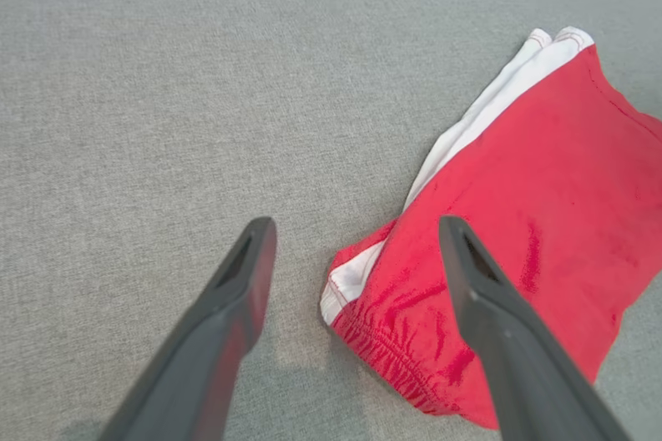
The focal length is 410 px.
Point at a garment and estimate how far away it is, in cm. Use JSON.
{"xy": [554, 166], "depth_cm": 28.4}
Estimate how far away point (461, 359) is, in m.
0.191
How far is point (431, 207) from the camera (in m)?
0.229
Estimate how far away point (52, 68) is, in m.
0.239
